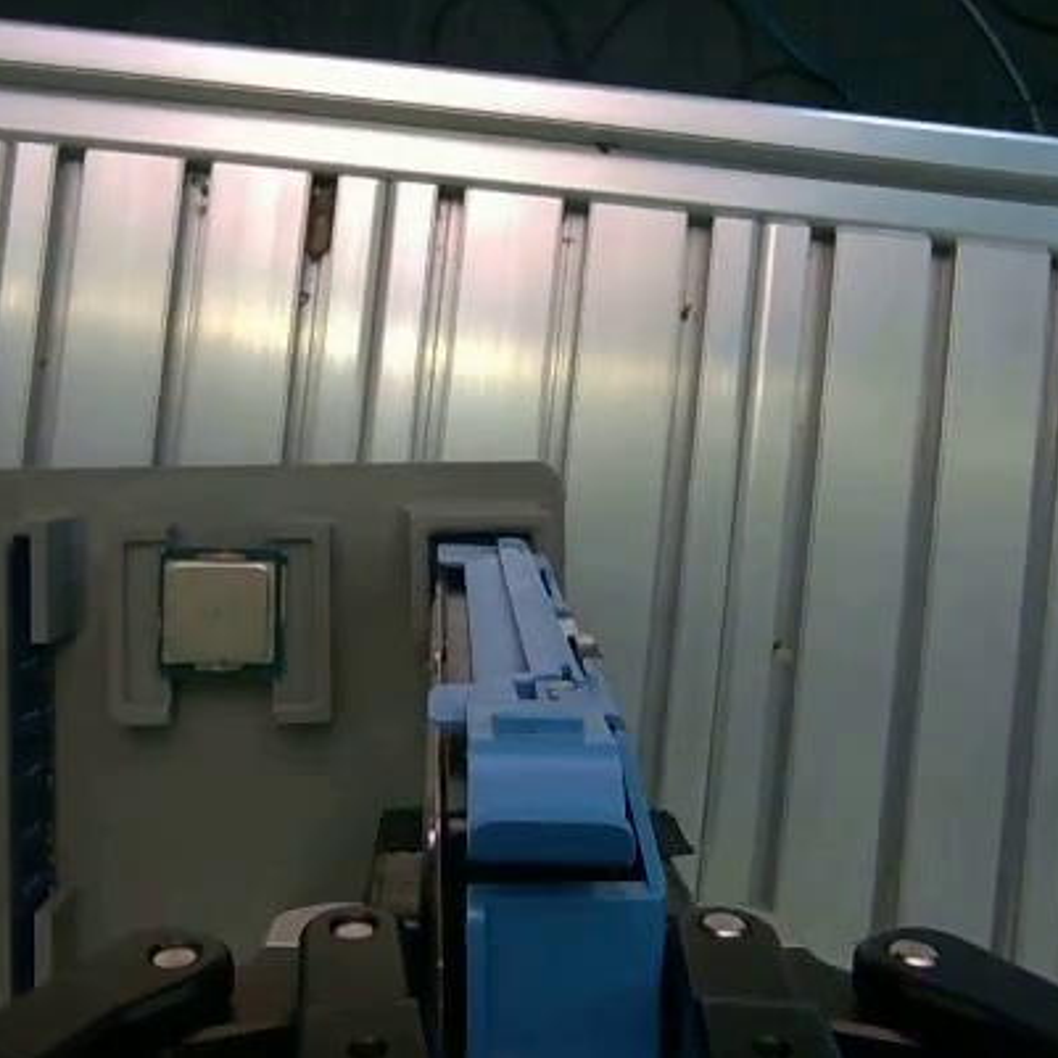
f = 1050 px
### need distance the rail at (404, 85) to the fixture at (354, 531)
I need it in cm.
Approx. 14.1 centimeters

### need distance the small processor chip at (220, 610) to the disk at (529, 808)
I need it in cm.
Approx. 19.8 centimeters

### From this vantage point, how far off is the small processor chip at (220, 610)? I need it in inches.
Approx. 12.0 inches

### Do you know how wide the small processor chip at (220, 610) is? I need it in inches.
Approx. 1.3 inches

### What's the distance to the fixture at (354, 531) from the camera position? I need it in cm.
Approx. 31.8 centimeters

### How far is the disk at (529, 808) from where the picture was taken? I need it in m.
Approx. 0.122 meters

